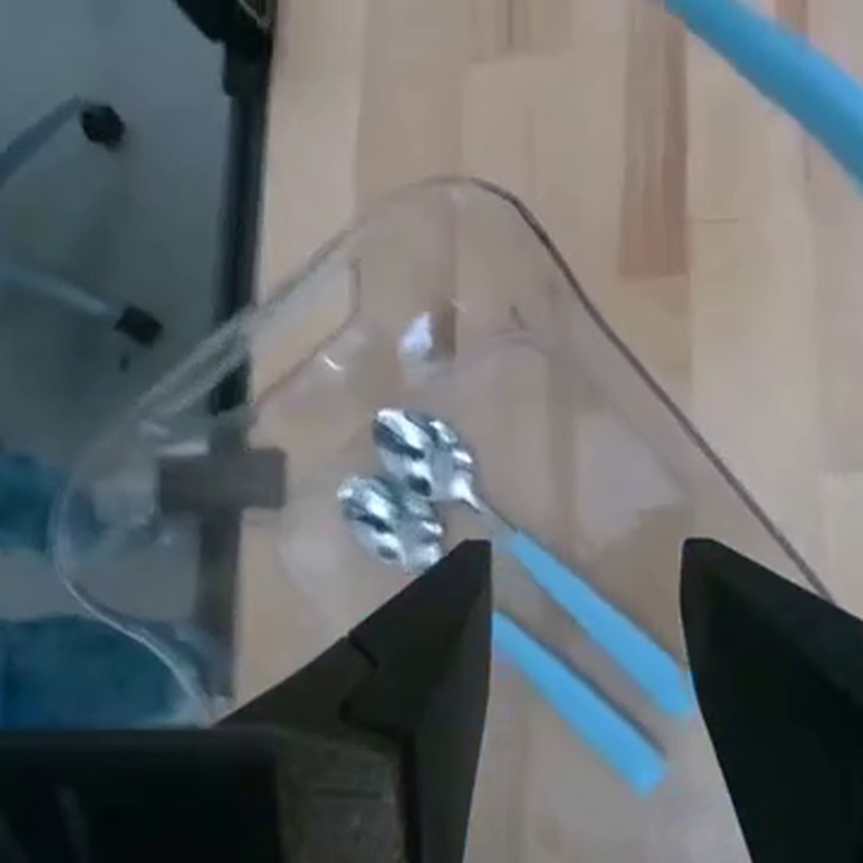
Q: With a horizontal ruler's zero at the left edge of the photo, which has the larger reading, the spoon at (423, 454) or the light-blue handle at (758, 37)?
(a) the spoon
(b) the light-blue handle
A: (b)
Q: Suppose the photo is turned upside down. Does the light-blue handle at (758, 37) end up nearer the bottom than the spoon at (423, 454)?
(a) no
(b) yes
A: (b)
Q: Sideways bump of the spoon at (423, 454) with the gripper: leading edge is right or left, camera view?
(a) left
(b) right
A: (a)
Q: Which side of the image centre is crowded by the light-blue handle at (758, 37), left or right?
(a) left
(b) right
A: (b)
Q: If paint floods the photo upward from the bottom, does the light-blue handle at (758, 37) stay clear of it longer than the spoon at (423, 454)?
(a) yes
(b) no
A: (a)
